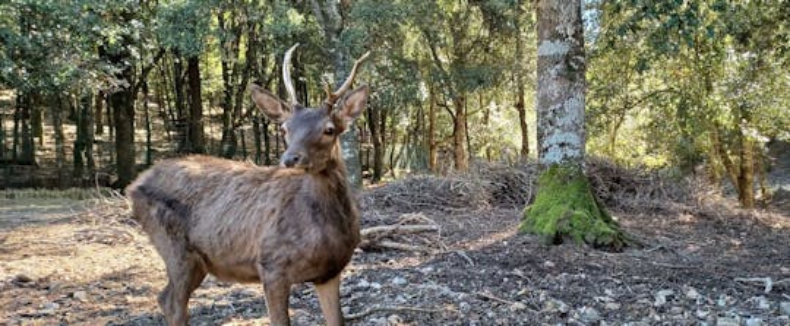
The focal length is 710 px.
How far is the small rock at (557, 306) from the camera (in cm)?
485.9
